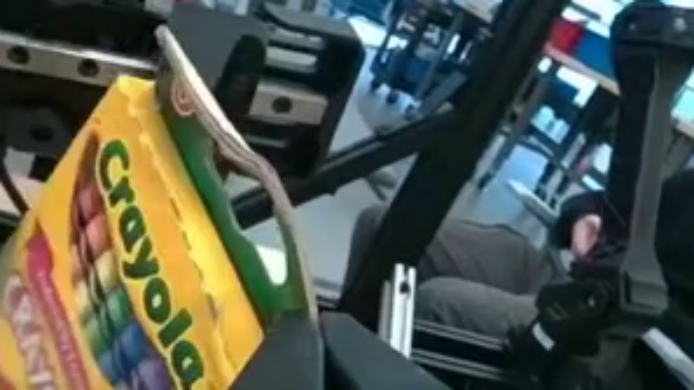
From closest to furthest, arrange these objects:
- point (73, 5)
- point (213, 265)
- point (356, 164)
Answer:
point (213, 265) < point (73, 5) < point (356, 164)

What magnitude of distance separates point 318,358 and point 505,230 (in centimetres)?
161.8

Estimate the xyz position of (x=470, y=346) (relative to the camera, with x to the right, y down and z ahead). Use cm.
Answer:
(11.8, 15.0, 76.4)

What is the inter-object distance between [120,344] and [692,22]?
0.68m

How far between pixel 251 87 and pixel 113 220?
93 millimetres

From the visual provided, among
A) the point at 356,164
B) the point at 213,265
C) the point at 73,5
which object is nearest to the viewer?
the point at 213,265

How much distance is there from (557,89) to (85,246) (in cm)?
448.3

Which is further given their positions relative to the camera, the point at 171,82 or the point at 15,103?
the point at 15,103

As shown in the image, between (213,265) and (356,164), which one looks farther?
(356,164)

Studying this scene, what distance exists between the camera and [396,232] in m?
0.62

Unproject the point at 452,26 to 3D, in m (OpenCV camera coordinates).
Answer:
(0.652, -1.080, 5.007)

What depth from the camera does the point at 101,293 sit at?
0.14 m

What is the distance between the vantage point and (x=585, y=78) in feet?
14.31

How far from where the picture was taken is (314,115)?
24.1 centimetres

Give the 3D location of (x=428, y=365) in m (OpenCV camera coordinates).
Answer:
(0.071, 0.154, 0.694)

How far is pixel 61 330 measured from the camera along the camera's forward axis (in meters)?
0.14

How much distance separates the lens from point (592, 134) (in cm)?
421.6

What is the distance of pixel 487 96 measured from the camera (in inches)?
22.82

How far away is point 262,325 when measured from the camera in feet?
0.37

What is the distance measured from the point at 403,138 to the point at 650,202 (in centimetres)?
30.5

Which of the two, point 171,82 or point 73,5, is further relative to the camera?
point 73,5

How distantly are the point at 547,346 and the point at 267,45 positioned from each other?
617 millimetres

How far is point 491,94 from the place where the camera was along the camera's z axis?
579 millimetres
